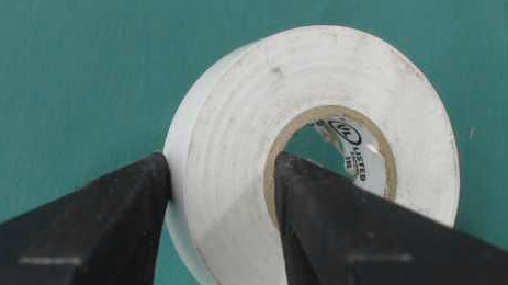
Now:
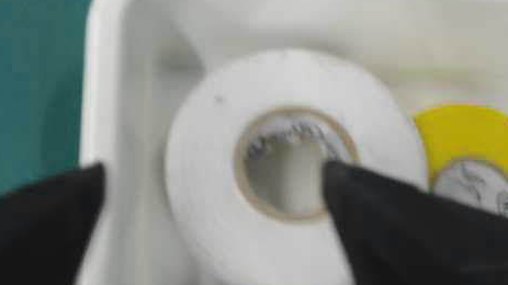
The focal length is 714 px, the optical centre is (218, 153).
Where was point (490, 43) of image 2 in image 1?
out of view
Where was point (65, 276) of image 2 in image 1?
on the gripper
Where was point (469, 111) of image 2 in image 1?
out of view
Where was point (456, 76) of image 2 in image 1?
out of view
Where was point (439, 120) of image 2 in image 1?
out of view
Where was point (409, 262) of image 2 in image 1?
on the gripper
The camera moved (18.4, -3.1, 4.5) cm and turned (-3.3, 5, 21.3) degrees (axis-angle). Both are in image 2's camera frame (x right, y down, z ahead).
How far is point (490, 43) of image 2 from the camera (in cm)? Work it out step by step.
Match in image 1: out of view, so can't triangulate
Depth ≈ 24.0 cm
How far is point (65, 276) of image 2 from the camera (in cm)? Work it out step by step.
Match in image 1: it moves with the camera, so can't triangulate
Depth ≈ 12.9 cm
